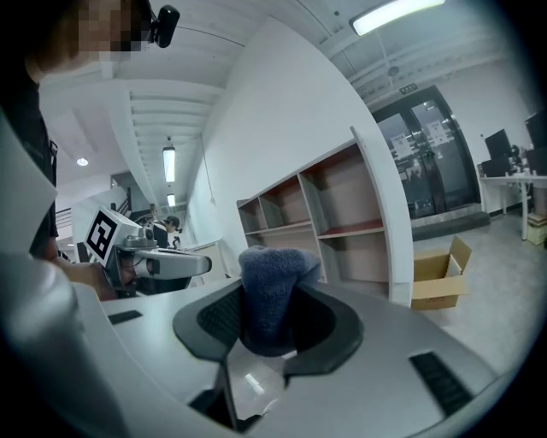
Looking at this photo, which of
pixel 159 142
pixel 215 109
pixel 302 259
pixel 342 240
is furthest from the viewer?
pixel 159 142

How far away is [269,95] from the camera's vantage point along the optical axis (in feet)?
2.25

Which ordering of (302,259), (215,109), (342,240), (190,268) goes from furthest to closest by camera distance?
(215,109) > (342,240) > (190,268) > (302,259)

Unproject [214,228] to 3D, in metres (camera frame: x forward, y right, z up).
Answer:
(2.044, -0.961, -0.226)

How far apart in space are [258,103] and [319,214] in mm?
904

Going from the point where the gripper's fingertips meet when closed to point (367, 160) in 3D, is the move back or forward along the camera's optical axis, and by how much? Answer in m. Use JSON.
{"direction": "forward", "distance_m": 0.209}

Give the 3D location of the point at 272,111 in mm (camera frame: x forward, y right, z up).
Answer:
(709, 3, 673)

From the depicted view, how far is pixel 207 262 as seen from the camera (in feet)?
0.55

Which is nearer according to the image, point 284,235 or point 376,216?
point 376,216

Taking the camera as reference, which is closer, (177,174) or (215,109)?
(215,109)

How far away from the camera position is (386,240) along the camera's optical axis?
1.024 feet

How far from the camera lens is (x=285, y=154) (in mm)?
707

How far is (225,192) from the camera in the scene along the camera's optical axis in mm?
1442

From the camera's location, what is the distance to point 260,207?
0.97 m

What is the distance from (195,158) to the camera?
238.2 cm

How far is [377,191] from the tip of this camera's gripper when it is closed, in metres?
0.40

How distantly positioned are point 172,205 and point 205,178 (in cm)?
252.3

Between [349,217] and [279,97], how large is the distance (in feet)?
2.63

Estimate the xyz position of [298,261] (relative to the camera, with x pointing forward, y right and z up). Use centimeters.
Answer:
(8.0, 1.7, -3.0)

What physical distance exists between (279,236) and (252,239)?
0.25 meters

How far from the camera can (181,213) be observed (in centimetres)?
380.6

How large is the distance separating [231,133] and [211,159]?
2.226ft

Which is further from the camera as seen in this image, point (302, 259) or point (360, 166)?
point (360, 166)

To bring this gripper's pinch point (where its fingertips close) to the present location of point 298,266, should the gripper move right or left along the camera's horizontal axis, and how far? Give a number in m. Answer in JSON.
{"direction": "right", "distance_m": 0.024}

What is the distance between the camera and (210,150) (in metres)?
1.62

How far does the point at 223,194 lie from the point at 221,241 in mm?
783

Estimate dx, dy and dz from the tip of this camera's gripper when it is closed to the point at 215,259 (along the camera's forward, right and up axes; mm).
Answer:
(1369, -682, -493)
